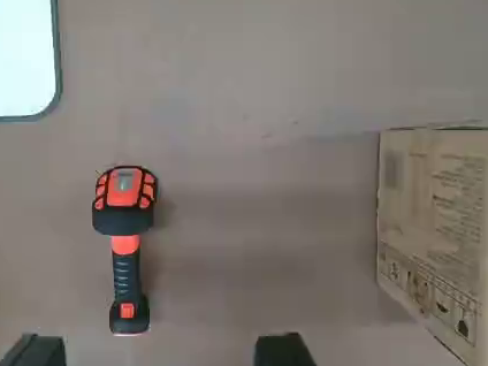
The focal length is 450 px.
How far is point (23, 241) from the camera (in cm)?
58.3
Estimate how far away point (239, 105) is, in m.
0.546
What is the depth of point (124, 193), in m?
0.500
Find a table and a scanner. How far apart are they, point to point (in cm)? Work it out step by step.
Table: at (199, 73), depth ≈ 54.1 cm
Scanner: at (127, 268), depth ≈ 51.0 cm
Offset in the image plane ≈ 24.8 cm
Depth offset = 54.1 − 51.0 = 3.1 cm
Total distance = √(offset in the image plane² + depth offset²) = √(24.8² + 3.1²) = 25.0 cm
